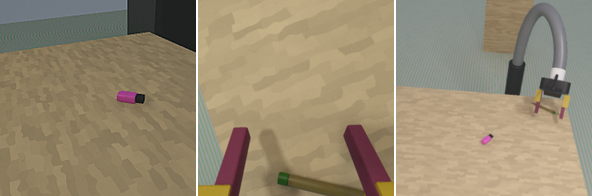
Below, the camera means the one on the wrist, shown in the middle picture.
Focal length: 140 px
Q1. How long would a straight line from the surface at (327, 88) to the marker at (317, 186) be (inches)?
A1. 4.4

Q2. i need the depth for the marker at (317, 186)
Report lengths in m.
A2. 0.157

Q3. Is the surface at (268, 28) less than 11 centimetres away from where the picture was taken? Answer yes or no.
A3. No

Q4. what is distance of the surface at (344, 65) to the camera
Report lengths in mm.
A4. 170

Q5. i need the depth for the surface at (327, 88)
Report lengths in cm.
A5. 17.0

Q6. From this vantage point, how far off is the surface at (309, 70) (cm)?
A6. 17.1

